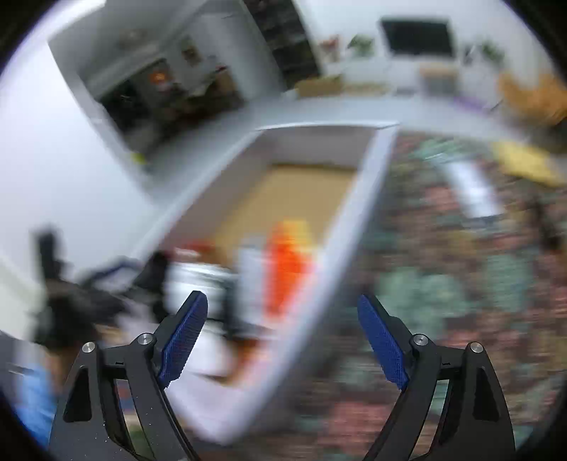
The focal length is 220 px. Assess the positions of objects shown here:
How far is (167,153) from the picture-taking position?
3296 mm

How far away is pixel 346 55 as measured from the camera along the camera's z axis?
6.428ft

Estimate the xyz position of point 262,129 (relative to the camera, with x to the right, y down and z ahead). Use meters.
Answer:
(-0.044, -0.247, 0.474)

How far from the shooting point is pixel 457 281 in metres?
0.209

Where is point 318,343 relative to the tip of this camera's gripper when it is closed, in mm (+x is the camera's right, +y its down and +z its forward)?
(43, 92, 107)

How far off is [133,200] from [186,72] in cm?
389.3

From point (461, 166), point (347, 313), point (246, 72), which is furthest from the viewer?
point (246, 72)

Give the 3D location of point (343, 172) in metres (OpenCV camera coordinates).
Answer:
(0.130, -0.128, 0.427)

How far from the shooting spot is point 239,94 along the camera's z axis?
3451mm

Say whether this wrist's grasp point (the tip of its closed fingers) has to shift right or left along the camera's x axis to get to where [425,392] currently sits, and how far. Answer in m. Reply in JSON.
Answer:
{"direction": "right", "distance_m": 0.044}

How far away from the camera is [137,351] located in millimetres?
61

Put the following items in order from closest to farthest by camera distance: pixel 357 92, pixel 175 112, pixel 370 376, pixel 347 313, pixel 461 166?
pixel 370 376, pixel 347 313, pixel 461 166, pixel 357 92, pixel 175 112

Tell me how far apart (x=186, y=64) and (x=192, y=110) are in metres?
1.338

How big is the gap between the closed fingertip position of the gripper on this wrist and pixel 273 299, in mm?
145

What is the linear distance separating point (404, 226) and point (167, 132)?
5.262 metres

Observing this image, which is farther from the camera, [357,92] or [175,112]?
[175,112]

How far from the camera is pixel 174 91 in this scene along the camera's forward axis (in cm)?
379.2

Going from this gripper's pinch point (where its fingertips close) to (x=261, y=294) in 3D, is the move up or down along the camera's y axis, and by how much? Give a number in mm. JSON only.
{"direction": "down", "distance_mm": 38}

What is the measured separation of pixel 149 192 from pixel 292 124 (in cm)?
260.3

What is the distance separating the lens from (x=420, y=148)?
0.387 metres

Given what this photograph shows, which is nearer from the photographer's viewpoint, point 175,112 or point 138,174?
point 138,174

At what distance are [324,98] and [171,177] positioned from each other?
213.8 centimetres

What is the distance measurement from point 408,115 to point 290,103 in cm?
169.6

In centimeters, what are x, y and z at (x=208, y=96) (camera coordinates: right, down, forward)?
(-137.0, -261.9, 338.3)

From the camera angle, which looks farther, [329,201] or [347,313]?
[329,201]

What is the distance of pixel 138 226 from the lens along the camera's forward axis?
183.3 centimetres

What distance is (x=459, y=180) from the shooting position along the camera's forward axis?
29.2 centimetres
